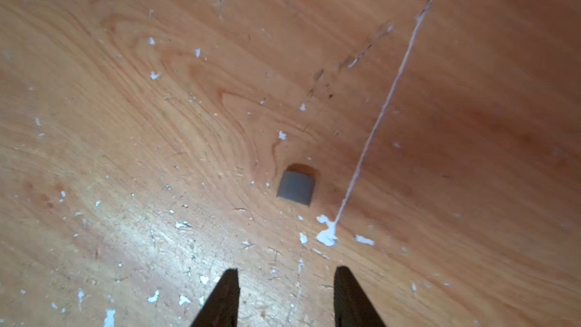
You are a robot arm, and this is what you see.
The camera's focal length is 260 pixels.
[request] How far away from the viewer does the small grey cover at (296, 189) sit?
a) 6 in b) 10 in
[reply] a
